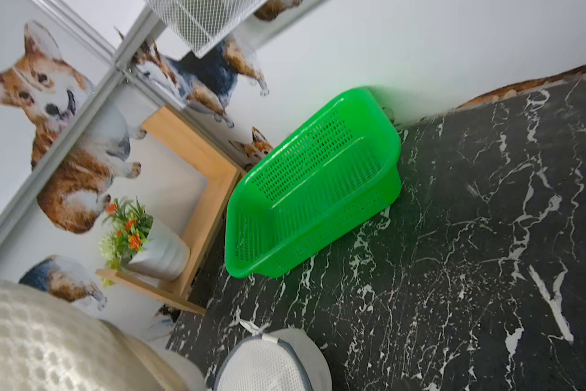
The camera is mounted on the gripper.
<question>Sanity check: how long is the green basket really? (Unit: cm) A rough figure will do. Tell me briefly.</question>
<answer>In real life, the green basket is about 38cm long.</answer>
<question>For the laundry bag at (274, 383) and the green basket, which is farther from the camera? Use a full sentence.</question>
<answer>Given the laundry bag at (274, 383) and the green basket, the farther one from the lens is the green basket.</answer>
